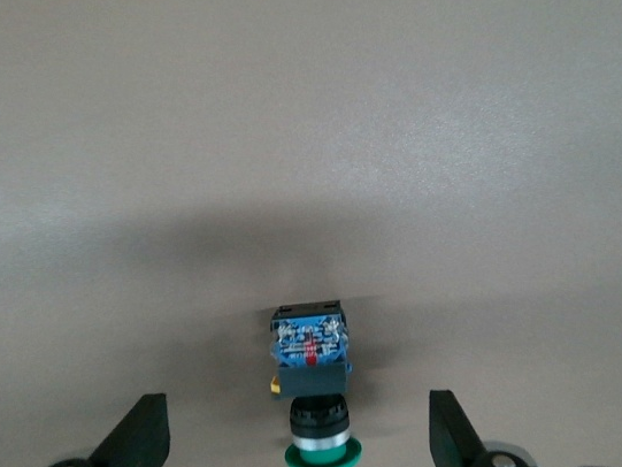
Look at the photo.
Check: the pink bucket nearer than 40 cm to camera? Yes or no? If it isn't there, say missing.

missing

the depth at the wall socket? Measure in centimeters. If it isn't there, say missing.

missing

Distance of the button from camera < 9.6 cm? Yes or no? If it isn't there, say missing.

No.

